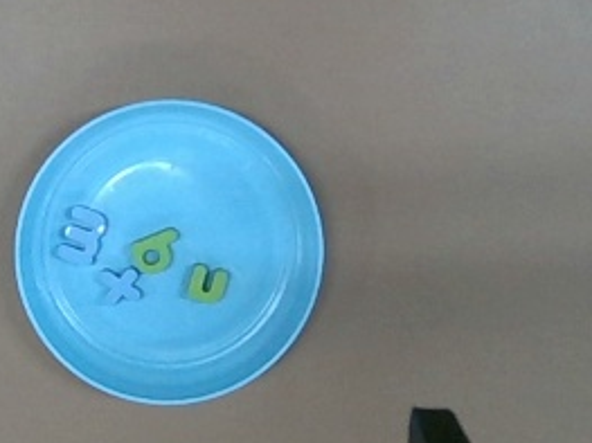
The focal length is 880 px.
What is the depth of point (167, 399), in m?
0.571
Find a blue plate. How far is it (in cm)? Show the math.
Position in the image: (169, 230)
Endpoints: (16, 252), (323, 252)
Apparent span = 323 - 16 = 307 px
Real span ≈ 20.0 cm
Distance from the camera = focal length × real span / apparent span = 880 × 20.0 / 307 = 57.3 cm
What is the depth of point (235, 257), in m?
0.589
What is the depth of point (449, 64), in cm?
60.0
